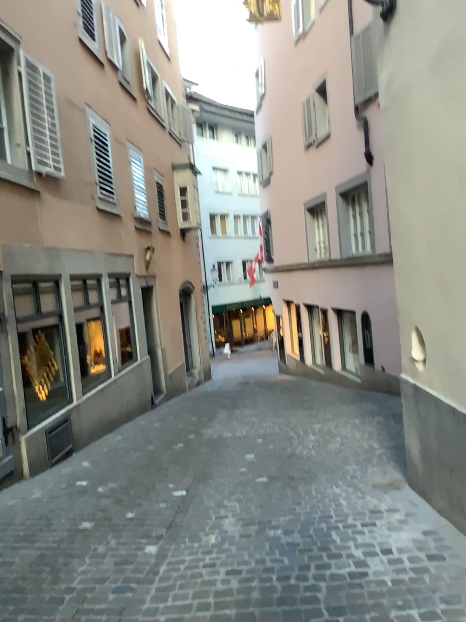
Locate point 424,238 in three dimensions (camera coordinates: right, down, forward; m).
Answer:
(1.23, -0.42, 3.28)

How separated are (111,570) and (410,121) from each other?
335 cm

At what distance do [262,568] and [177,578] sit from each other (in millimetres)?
493

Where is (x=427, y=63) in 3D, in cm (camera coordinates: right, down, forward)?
(112, -138, 294)

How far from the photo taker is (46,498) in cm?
469

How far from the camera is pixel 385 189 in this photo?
3.93 metres

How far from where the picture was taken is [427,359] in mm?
3580

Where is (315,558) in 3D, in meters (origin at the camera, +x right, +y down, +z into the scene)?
(0.49, 1.49, 3.01)

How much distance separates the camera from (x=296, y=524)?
3.57 m

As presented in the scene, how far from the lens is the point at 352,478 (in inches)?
177

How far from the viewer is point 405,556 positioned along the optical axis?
291 centimetres

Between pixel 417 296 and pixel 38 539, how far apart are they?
10.5 feet

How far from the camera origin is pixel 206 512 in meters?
4.04

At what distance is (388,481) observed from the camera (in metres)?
4.34

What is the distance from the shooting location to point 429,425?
3484mm
